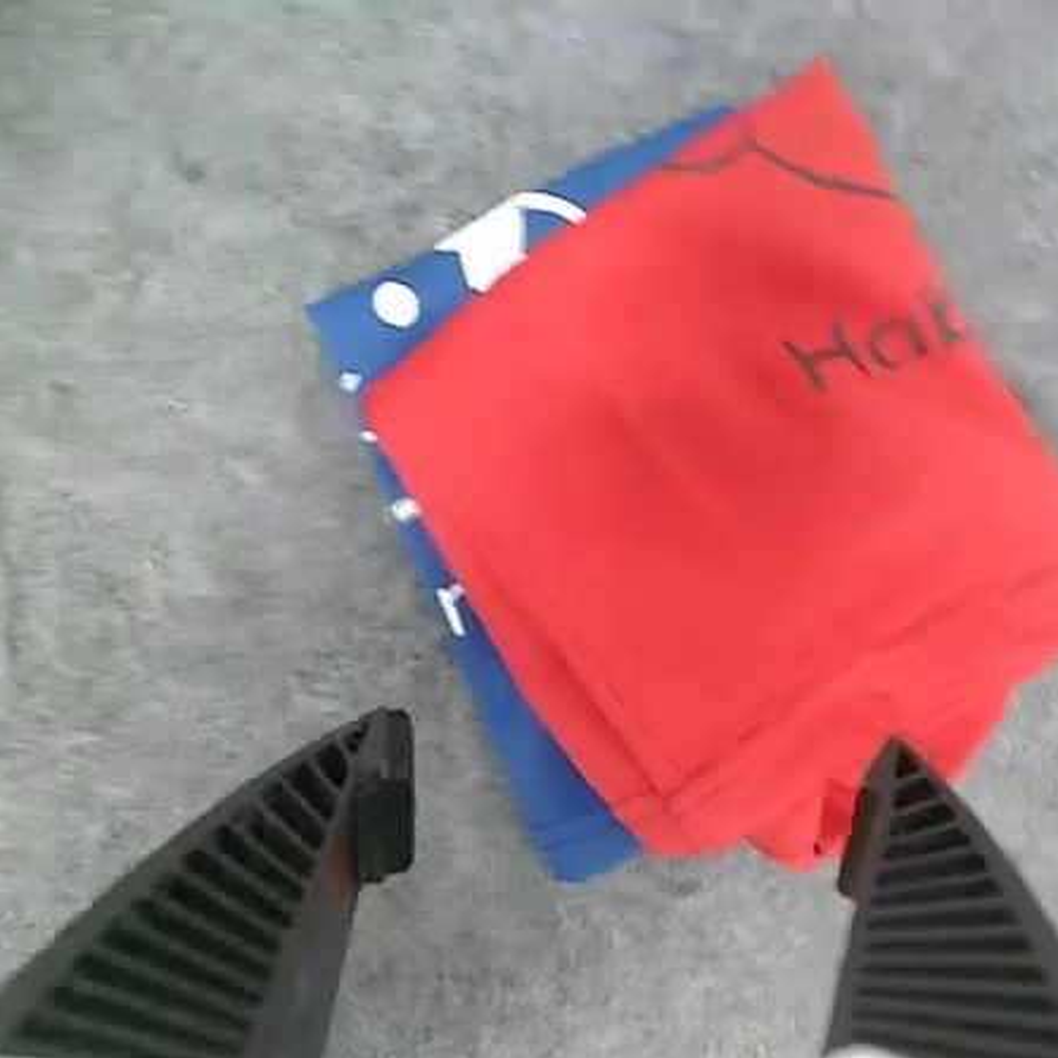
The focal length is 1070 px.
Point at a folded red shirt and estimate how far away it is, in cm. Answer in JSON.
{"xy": [757, 499], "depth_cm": 25.7}
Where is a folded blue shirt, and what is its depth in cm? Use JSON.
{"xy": [582, 814], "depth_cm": 27.9}
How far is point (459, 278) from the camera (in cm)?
26.8
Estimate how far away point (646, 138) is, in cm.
27.0
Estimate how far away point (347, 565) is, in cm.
28.9
